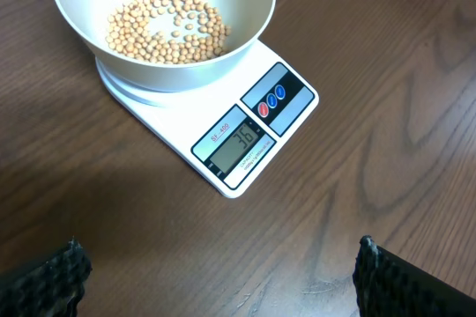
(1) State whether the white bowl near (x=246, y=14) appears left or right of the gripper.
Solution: Pretty sure it's right.
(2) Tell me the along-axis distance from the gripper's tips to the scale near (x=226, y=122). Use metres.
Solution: Roughly 0.190 metres.
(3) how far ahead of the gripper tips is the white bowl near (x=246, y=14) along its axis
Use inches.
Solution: 8.5 inches forward.
